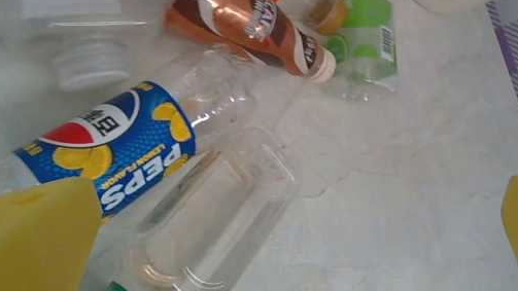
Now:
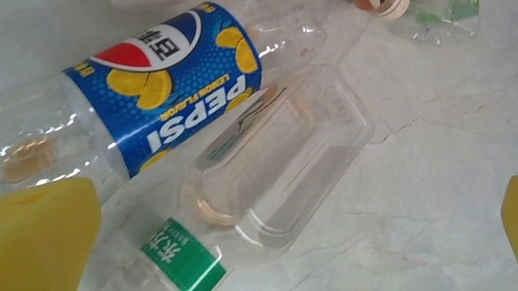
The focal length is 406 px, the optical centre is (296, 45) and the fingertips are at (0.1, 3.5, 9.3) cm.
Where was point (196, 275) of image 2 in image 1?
out of view
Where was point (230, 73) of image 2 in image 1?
[165, 143]
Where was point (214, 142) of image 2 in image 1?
[156, 206]
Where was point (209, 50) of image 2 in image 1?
[146, 124]
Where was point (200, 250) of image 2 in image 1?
out of view
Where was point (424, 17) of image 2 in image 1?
[355, 77]
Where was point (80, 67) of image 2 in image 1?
[29, 147]
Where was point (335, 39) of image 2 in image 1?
[269, 103]
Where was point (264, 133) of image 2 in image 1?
[200, 194]
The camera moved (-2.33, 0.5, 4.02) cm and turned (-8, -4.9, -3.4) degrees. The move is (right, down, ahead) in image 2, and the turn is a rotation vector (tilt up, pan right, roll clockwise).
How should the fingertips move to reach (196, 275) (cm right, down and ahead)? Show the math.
Match in image 1: out of view, so can't triangulate
Depth: about 17.5 cm
Right of the camera: about -4.4 cm
Down from the camera: about 10.1 cm
Offset = (right, down, depth) - fingertips = (-4.4, 10.1, 17.5) - (0.1, 3.5, 9.3) = (-4.5, 6.6, 8.2) cm
Between the fingers? no
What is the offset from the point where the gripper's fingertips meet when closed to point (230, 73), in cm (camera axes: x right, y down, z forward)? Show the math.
Match in image 1: (165, 143)
Lens distortion: small
Without the rotation = (165, 143) rotated by (8, 4.9, 3.4) degrees = (201, 77)
Parallax in x = 201 - 230 = -29 px
Pixels from centre = 201 - 296 = -95 px
Depth = (focal length * move right - pixels from centre * move ahead) / parallax = (406 * (-2.33) - (-95) * 4.02) / (-29) = (-945.98 - (-381.9)) / (-29) = -564.08 / (-29) = 19.5 cm
Right of the camera = (x - centre x) * depth / focal length = (230 - 296) * 19.5 / 406 = -3.2 cm
Down from the camera = (y - centre y) * depth / focal length = (73 - 45) * 19.5 / 406 = 1.3 cm
Offset = (right, down, depth) - fingertips = (-3.2, 1.3, 19.5) - (0.1, 3.5, 9.3) = (-3.3, -2.2, 10.2) cm
Between the fingers? no
